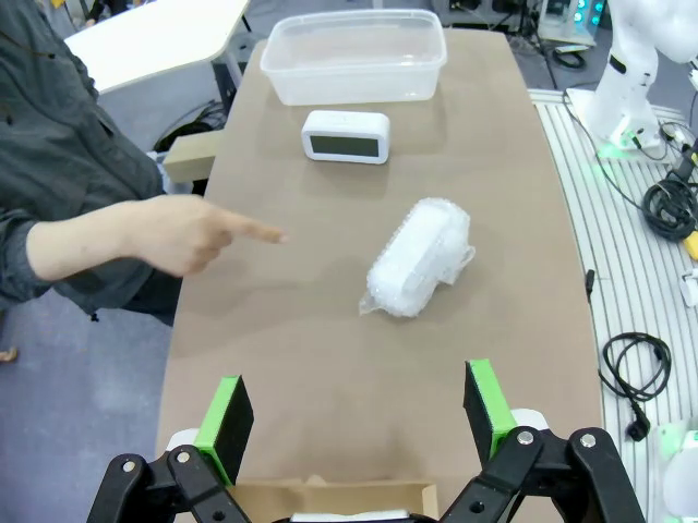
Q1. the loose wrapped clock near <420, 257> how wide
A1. Probably around 8.9 centimetres.

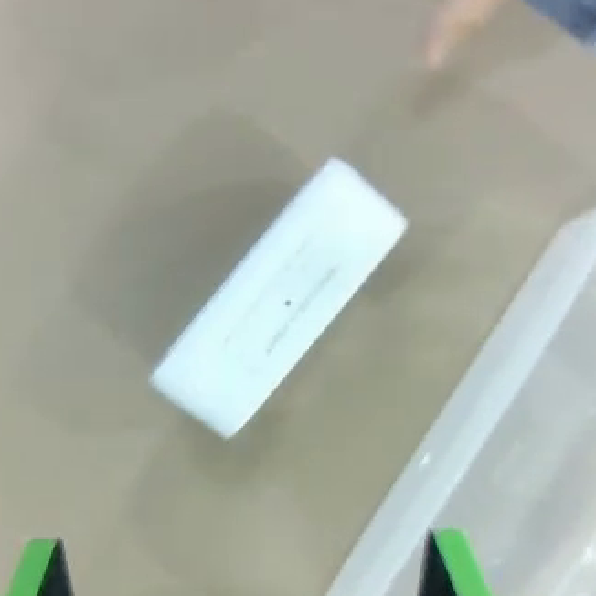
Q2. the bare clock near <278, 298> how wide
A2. Probably around 4.8 centimetres.

